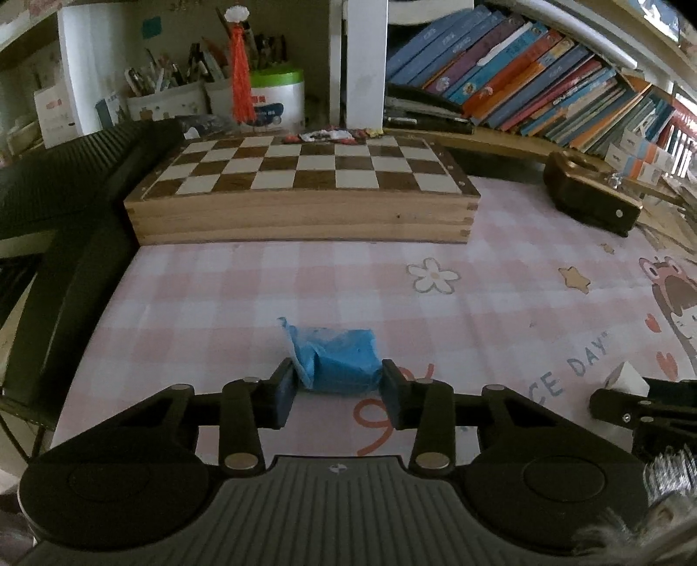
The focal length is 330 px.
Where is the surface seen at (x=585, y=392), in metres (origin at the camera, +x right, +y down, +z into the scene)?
(0.159, 0.066, 0.155)

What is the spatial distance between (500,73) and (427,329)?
0.390 meters

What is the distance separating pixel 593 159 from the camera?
0.389m

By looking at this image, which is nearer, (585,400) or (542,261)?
(585,400)

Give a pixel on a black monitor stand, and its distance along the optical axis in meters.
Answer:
(65, 283), 0.176 meters

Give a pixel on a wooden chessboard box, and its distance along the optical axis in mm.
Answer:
(305, 192), 221 mm

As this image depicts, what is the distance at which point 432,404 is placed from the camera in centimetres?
8.5

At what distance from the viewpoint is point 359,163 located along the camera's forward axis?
0.832ft

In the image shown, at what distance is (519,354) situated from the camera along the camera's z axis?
17.9cm

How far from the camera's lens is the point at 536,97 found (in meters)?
0.350

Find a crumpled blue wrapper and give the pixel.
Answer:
(342,362)

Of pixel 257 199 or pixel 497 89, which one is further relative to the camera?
pixel 497 89

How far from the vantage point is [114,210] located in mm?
223

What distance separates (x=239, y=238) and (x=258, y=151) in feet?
0.297

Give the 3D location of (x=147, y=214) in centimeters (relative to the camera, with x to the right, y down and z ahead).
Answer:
(-15.3, -6.1, 22.7)

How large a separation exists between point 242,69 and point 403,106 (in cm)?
19.2

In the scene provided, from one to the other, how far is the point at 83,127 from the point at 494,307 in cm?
57.7

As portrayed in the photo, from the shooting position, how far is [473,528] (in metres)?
0.040

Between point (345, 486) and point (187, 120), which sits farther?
point (187, 120)

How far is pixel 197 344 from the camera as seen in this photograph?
182mm
